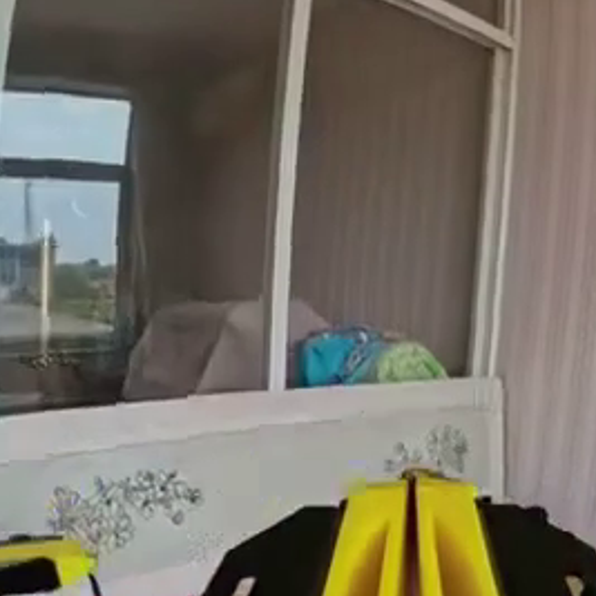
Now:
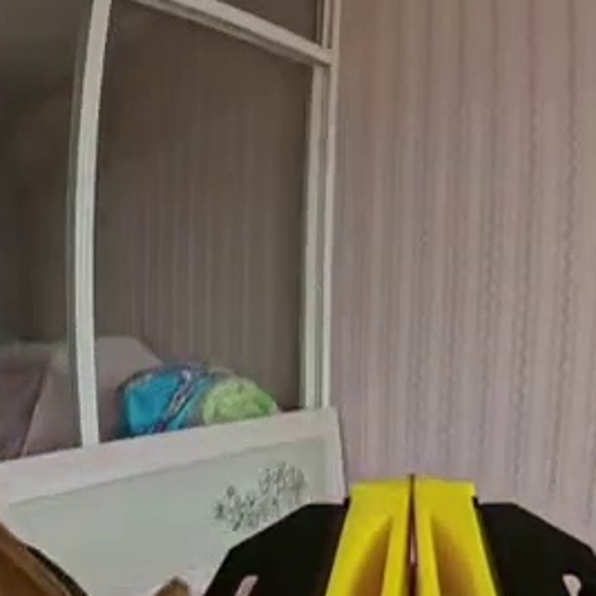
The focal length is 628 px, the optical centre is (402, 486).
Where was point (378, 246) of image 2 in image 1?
[553, 225]
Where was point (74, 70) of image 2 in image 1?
[272, 42]
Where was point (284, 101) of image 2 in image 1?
[467, 82]
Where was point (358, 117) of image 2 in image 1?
[535, 100]
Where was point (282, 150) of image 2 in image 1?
[462, 128]
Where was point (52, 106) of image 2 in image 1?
[252, 74]
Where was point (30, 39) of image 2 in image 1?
[231, 10]
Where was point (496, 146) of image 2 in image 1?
out of view
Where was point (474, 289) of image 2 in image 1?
out of view
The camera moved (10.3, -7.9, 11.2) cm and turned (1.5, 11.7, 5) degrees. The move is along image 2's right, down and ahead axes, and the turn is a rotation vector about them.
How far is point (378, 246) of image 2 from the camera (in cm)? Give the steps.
Match in image 1: (553, 225)
Lens distortion: too large to triangulate
Depth ≈ 205.8 cm
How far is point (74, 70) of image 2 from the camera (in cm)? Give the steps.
Match in image 1: (272, 42)
Lens distortion: too large to triangulate
Depth ≈ 145.0 cm
